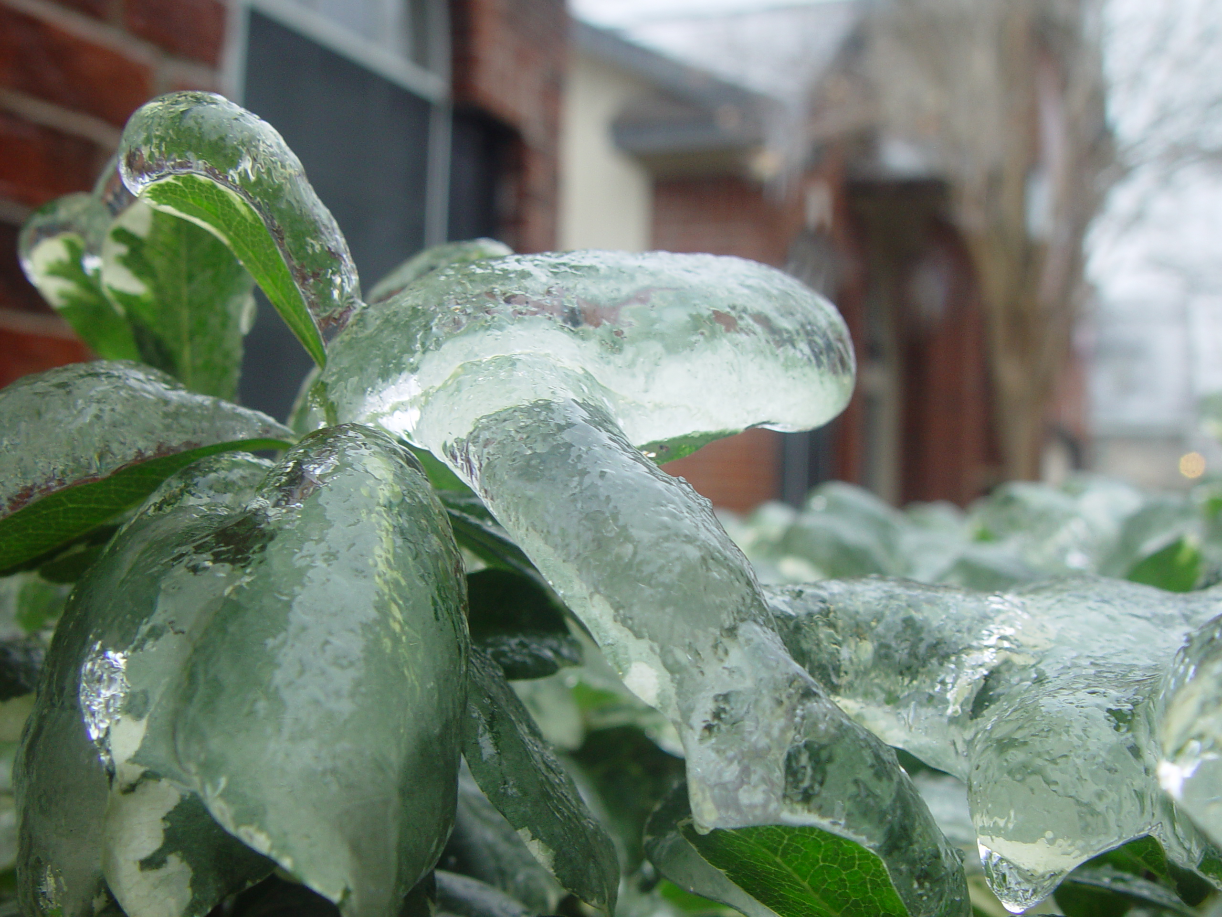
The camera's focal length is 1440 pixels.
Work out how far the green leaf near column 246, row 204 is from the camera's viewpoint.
18.8 centimetres
